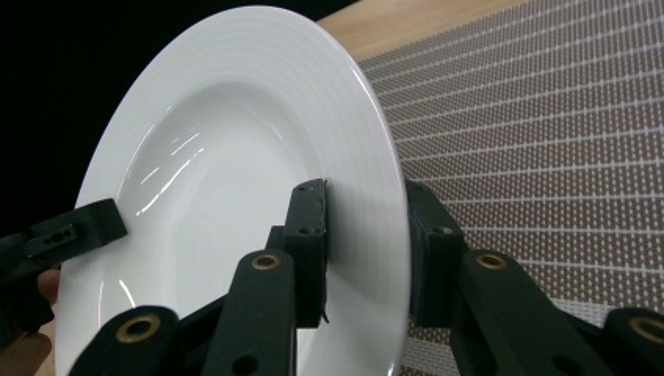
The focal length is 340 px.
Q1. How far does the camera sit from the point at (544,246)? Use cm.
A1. 12.5 cm

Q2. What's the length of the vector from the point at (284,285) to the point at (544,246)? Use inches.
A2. 4.3 in

